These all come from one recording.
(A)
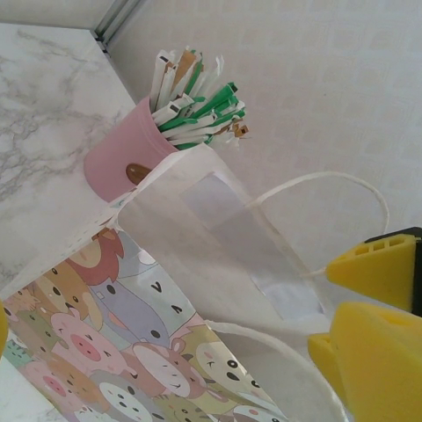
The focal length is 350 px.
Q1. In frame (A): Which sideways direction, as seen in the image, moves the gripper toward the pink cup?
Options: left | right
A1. left

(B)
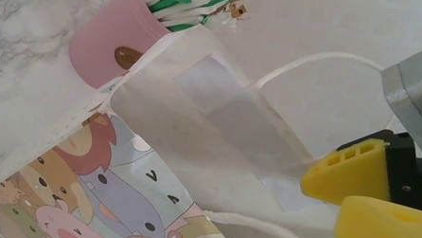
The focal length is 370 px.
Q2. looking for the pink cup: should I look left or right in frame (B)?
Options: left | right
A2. left

